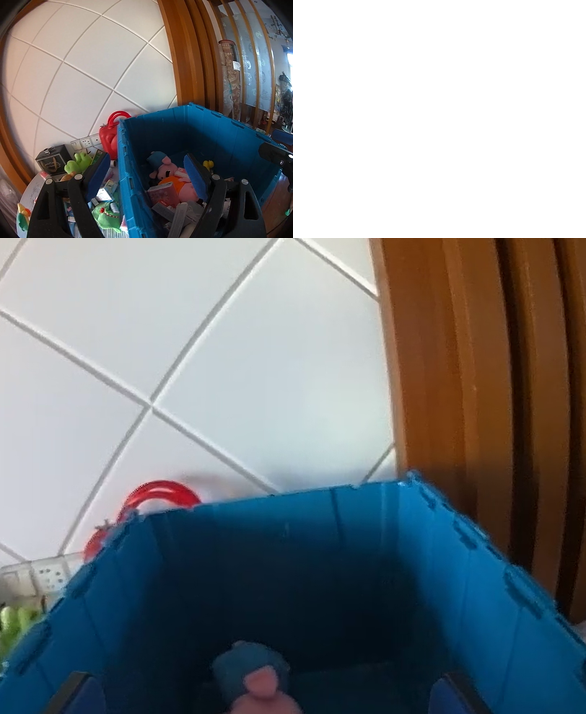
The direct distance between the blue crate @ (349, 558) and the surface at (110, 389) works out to 51.9 centimetres.
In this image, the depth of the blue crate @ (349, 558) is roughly 61.7 centimetres.
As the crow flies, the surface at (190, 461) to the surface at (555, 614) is 68.8 centimetres.
